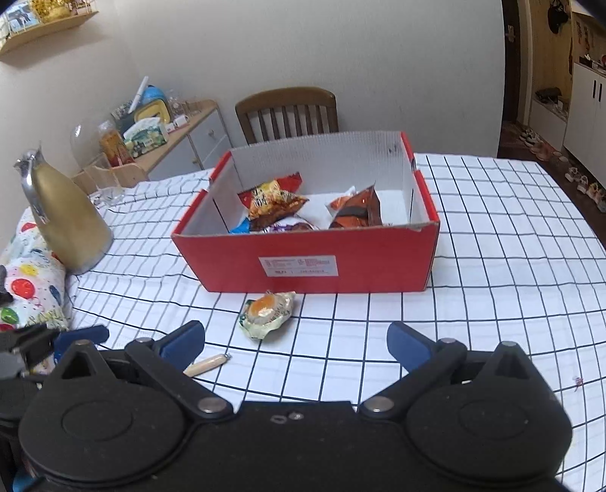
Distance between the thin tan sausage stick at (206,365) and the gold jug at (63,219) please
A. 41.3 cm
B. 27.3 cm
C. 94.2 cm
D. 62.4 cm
A. 41.3 cm
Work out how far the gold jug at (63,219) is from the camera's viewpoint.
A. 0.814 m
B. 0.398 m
B. 0.398 m
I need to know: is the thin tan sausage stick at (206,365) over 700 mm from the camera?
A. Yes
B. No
B. No
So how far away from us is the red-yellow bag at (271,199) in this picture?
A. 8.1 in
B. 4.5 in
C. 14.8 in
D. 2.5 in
C. 14.8 in
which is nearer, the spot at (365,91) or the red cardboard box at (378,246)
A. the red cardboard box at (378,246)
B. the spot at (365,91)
A. the red cardboard box at (378,246)
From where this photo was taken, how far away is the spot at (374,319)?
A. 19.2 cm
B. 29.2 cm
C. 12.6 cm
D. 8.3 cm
B. 29.2 cm
